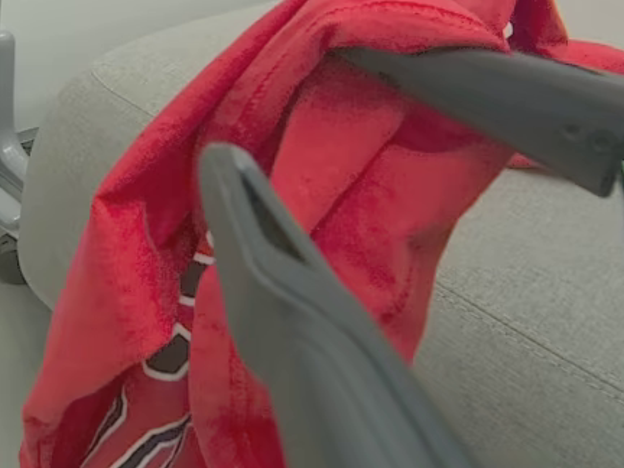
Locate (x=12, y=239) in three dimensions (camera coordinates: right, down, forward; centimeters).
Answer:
(-35.1, 1.4, 80.7)

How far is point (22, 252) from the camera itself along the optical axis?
64.8 cm

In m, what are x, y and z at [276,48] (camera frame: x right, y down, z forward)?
(-0.008, -0.047, 0.183)

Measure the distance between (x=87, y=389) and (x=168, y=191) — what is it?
6.8 cm

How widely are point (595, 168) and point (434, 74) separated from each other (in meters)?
0.039

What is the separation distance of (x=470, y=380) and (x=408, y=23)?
11.43 inches

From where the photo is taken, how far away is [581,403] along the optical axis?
1.374 feet

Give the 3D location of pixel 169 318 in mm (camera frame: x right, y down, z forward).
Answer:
(-40, 25, 206)

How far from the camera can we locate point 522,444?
1.397ft

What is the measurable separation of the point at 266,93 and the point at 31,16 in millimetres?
763

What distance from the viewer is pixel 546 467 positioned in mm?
422

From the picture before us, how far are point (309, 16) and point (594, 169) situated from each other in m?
0.071

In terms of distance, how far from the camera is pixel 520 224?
1.567 ft

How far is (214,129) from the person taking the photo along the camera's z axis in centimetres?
19.2

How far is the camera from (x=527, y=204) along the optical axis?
494 millimetres

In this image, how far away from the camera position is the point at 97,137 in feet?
1.776

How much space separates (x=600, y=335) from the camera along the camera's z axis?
0.433m
